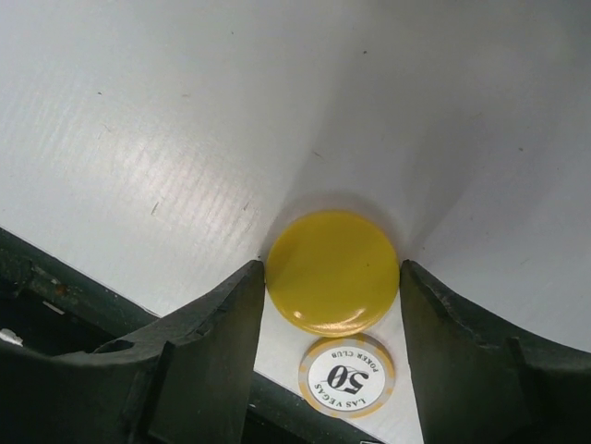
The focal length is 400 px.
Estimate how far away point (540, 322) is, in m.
0.157
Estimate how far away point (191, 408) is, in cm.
7.2
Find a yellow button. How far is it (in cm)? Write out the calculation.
Pixel: (331, 265)
Endpoints: (332, 211), (332, 336)
Span in the image = 336 − 211 = 125 px
Real span ≈ 4.7 cm
Distance from the camera = focal length × real span / span in the image = 400 × 4.7 / 125 = 15.0 cm
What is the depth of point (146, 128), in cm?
13.8
